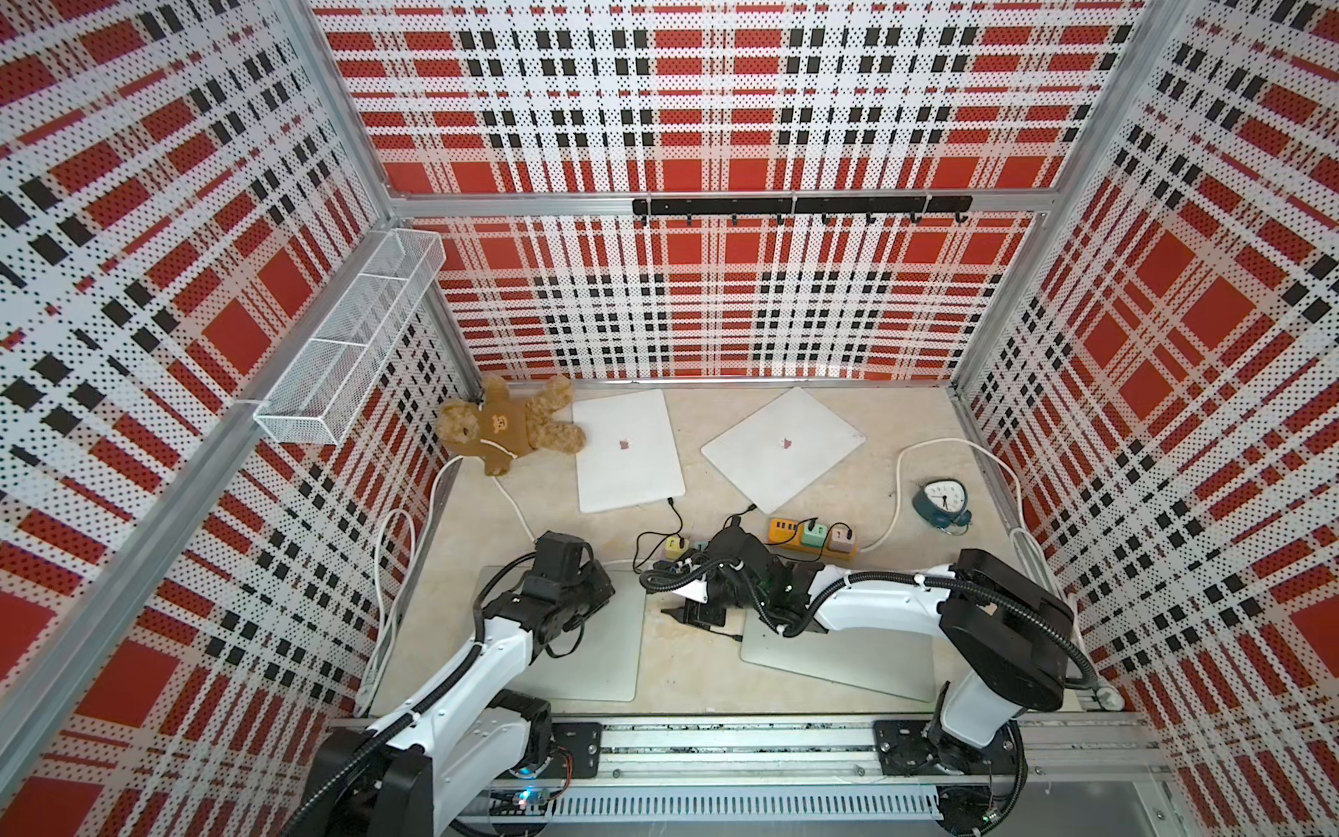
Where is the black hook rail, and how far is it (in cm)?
(735, 208), 89.7 cm
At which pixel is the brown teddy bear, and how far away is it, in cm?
(498, 427), 104.7 cm
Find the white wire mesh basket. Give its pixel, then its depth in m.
(317, 398), 0.695 m
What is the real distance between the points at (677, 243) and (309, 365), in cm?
63.7
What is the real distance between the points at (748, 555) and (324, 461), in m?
0.655
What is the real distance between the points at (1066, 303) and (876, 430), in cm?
42.2
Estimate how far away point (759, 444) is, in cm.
112.2
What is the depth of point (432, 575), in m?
0.939
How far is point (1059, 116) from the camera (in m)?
0.822
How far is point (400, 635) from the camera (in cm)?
87.3
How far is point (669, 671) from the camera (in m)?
0.834
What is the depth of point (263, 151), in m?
0.668
